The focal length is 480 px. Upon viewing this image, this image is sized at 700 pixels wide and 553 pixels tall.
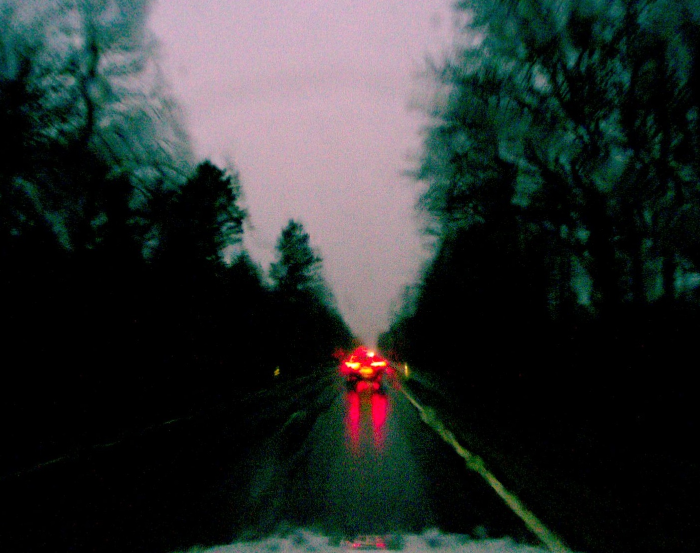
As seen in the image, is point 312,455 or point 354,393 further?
point 354,393

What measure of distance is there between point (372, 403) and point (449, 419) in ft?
33.8

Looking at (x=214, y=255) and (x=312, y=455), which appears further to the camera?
(x=214, y=255)

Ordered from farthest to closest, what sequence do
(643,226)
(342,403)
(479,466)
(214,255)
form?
(214,255) > (342,403) > (643,226) > (479,466)

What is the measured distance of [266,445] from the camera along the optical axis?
26.2 feet

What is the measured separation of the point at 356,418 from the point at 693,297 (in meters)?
13.4

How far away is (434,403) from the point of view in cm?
1443

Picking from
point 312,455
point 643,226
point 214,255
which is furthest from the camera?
point 214,255

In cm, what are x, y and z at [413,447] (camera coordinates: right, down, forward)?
(104, 272, 750)

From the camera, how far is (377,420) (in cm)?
2077

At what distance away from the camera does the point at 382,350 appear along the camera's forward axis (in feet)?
70.1

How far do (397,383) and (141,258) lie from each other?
14503mm

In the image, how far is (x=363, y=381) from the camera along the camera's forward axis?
69.9 ft

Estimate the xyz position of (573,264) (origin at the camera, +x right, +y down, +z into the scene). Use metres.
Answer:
(10.40, -0.49, 22.66)

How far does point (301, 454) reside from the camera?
707cm

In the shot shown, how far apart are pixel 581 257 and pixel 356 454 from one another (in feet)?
61.7

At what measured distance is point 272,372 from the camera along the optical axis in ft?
105

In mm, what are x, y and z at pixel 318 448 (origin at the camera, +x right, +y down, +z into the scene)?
(-518, 2780, 7632)

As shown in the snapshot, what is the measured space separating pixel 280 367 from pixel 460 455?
2594cm

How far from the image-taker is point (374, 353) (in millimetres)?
21364

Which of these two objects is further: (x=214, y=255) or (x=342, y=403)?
(x=214, y=255)

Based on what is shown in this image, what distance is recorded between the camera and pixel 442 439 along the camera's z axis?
864 centimetres

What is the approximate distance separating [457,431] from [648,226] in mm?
11905
